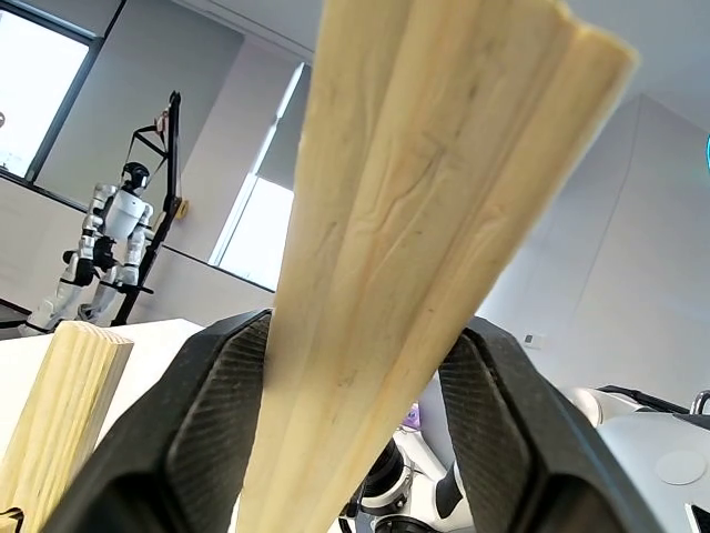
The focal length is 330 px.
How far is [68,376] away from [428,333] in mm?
201

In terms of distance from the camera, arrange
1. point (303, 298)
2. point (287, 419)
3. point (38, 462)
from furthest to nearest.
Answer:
point (38, 462), point (287, 419), point (303, 298)

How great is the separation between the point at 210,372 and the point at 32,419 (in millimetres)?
183

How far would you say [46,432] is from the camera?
17.2 centimetres

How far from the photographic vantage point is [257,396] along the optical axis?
3.29 inches

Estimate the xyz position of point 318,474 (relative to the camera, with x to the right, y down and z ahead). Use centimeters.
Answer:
(-1.2, 5.9, 10.9)

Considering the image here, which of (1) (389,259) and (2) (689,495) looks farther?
(2) (689,495)

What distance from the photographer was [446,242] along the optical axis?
0.209 feet

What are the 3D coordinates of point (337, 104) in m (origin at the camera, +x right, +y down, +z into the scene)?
(-0.003, -0.030, 0.055)

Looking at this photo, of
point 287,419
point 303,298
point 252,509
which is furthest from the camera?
point 252,509

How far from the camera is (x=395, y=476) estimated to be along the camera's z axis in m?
0.31

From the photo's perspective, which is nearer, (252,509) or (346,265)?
(346,265)

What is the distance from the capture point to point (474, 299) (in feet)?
0.23

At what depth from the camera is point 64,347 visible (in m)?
0.18

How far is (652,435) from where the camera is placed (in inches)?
6.74

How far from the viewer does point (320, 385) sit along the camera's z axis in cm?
8.6

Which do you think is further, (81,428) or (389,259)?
(81,428)

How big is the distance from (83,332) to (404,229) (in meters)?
0.20

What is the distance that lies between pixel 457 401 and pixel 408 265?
0.115ft

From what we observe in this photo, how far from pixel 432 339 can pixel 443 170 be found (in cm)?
3.7

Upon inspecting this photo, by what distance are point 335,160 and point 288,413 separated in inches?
2.65

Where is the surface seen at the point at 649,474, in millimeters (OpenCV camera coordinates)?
(136, 85, 154)

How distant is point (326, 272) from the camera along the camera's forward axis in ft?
0.23
